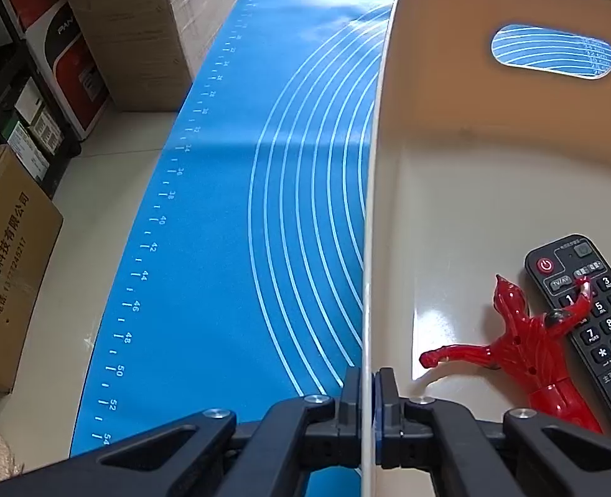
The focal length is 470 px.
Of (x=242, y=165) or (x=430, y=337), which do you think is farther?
(x=242, y=165)

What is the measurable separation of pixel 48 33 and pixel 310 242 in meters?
0.880

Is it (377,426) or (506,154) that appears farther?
(506,154)

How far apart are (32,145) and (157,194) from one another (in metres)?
0.751

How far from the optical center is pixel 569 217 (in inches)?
9.94

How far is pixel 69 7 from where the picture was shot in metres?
0.817

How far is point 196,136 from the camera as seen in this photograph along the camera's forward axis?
32.6cm

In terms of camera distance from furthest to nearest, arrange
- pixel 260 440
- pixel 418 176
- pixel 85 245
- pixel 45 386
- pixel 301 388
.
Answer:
pixel 85 245 > pixel 45 386 > pixel 418 176 > pixel 301 388 > pixel 260 440

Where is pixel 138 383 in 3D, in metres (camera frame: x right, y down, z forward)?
(-0.093, 0.072, 0.235)

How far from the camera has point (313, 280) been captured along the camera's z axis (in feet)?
0.838

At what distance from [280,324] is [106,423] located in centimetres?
11.2

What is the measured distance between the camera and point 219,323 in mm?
248

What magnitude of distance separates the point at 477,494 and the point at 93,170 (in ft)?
3.468

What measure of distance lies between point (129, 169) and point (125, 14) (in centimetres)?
32.7

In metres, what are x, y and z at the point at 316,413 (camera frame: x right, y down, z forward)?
(0.002, 0.035, 0.095)

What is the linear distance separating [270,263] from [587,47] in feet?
1.157

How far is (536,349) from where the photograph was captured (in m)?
0.192

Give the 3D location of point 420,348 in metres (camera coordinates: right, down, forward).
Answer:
(0.057, 0.050, 0.224)

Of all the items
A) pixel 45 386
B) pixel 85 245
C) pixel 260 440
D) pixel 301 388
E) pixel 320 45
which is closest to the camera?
pixel 260 440

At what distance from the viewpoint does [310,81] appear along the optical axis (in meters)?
0.345

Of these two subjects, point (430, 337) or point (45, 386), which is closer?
point (430, 337)

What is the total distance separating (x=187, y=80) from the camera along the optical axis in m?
0.929

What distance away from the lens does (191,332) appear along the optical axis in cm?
24.8
